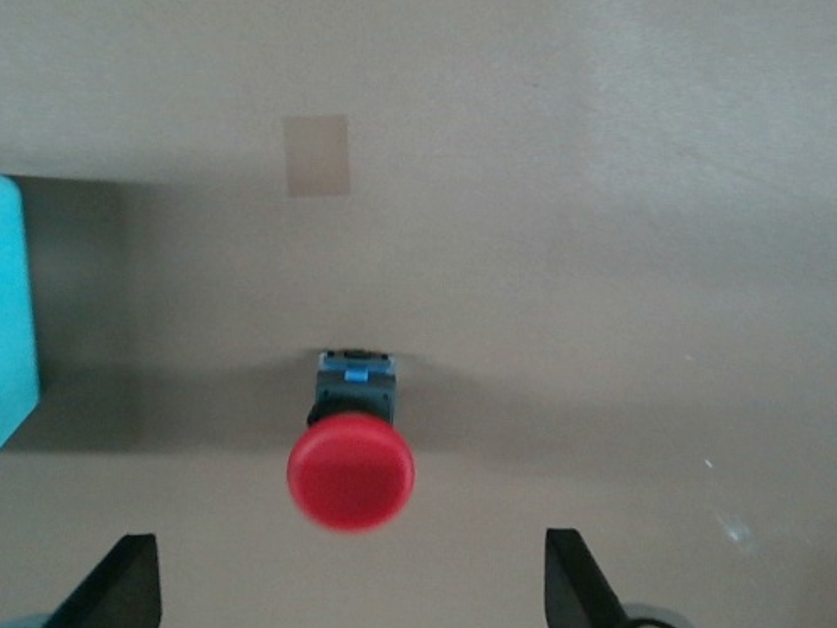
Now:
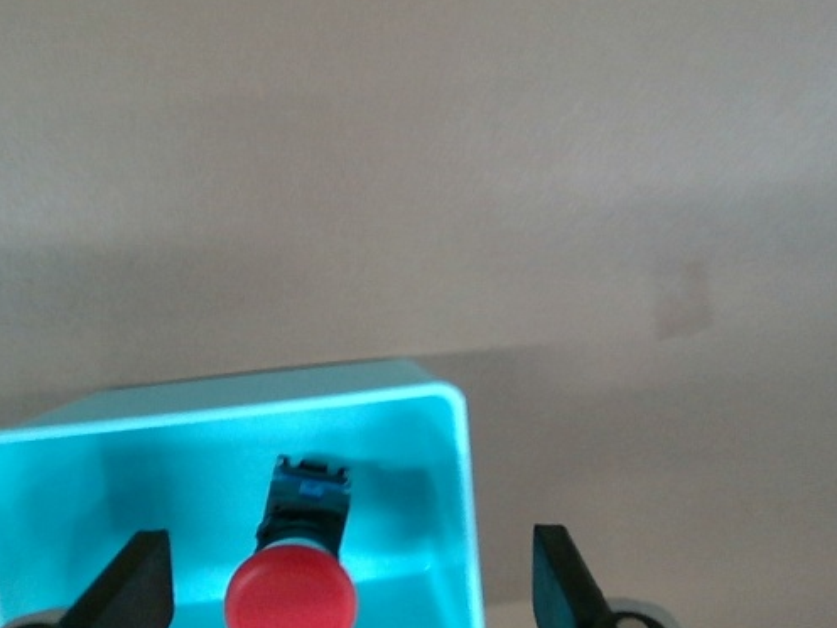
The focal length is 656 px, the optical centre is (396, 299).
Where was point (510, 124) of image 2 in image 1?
out of view
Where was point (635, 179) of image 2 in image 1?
[263, 14]
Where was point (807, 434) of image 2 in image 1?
[445, 325]
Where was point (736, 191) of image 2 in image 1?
[379, 43]
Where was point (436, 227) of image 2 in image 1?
[36, 37]
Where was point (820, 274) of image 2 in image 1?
[470, 151]
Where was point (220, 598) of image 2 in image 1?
out of view
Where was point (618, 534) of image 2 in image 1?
[231, 399]
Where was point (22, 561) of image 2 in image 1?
out of view
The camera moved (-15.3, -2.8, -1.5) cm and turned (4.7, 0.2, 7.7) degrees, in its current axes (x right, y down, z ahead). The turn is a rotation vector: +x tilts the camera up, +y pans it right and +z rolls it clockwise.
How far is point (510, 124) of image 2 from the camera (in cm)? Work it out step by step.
Match in image 1: out of view, so can't triangulate
Depth by eye: about 24.7 cm
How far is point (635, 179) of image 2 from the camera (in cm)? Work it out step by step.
Match in image 1: (263, 14)
Lens distortion: small
Corrected for the turn = (263, 14) rotated by (-4.7, -0.2, -7.7) degrees = (232, 95)
Disparity in x = 232 - 635 = -403 px
Pixels from centre = 232 - 396 = -164 px
Depth = (focal length * move right - pixels from centre * move ahead) / disparity = (656 * (-15.3) - (-164) * (-1.5)) / (-403) = (-10036.8 - 246) / (-403) = -10282.8 / (-403) = 25.5 cm
